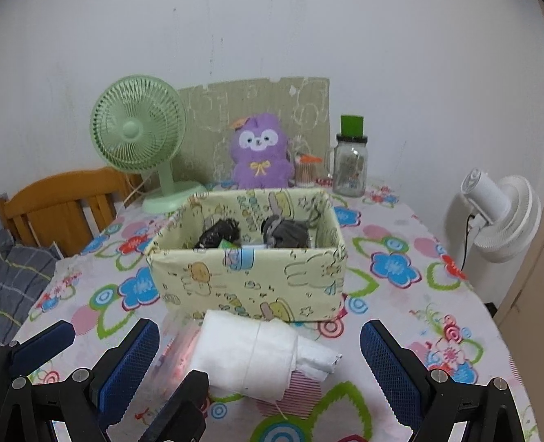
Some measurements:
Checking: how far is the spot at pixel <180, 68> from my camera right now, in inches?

21.8 inches

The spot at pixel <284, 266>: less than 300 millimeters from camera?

yes

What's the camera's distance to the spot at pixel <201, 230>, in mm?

360 millimeters

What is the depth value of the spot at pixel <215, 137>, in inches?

25.6 inches

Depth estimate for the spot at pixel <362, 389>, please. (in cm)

18.0 centimeters

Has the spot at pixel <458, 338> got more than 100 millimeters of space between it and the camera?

yes

